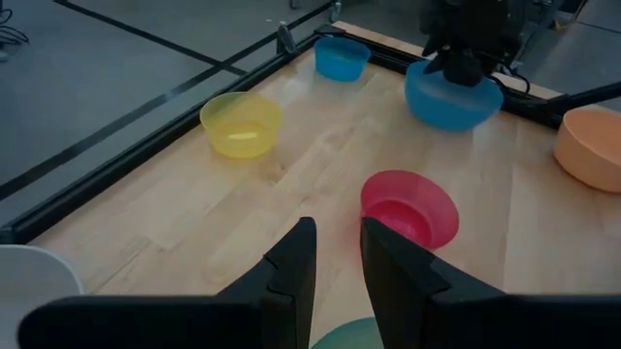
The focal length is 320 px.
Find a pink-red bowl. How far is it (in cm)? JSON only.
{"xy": [404, 200], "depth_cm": 43.5}
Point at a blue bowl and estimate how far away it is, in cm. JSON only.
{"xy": [451, 106], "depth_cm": 52.7}
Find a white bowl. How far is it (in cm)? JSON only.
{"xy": [40, 280], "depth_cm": 27.6}
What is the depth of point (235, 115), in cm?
51.4
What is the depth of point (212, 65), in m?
2.10
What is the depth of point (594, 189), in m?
0.51
